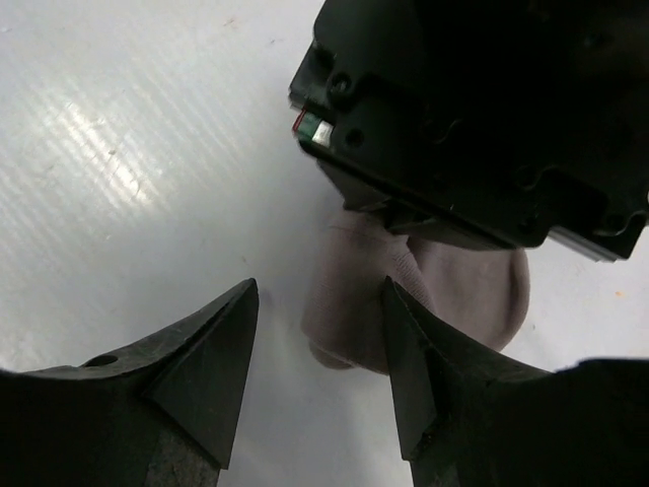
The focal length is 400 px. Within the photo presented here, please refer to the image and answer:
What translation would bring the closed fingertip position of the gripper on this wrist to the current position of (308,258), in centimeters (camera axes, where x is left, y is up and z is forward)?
(0.5, 1.1, 2.8)

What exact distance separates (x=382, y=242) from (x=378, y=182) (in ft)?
0.21

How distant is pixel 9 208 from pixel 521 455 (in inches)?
6.43

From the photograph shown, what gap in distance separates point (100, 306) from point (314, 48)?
118 mm

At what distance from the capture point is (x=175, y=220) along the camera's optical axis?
156 millimetres

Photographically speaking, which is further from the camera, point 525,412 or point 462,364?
point 462,364

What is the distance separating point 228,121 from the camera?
6.73 inches

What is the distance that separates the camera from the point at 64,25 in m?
0.15

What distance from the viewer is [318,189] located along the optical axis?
18.4 cm

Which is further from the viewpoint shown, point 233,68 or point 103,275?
point 233,68

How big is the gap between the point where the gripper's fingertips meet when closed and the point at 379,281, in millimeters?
24

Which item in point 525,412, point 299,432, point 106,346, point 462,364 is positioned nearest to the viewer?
point 525,412

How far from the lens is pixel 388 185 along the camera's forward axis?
0.304 ft

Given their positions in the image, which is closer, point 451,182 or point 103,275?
point 451,182

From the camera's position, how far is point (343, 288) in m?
0.15

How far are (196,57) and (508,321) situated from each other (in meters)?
0.19

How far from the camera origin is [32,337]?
13.2 cm

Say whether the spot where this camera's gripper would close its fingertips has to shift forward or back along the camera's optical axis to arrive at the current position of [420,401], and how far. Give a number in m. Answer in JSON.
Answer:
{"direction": "back", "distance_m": 0.069}

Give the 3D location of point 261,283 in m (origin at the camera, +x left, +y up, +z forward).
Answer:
(0.030, -0.018, 0.167)

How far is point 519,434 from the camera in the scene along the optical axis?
0.04m

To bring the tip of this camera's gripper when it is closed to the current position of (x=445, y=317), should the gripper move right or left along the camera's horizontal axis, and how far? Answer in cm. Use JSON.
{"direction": "right", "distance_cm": 6.0}

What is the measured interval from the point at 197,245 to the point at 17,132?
0.07 metres

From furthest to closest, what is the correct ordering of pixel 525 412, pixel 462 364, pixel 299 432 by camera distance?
pixel 299 432
pixel 462 364
pixel 525 412

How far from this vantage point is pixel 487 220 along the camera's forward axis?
0.267 feet

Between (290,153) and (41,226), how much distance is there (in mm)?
100

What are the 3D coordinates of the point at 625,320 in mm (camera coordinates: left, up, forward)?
(-199, -53, 268)

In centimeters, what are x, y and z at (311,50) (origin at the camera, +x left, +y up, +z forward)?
(0.4, 3.9, 8.0)
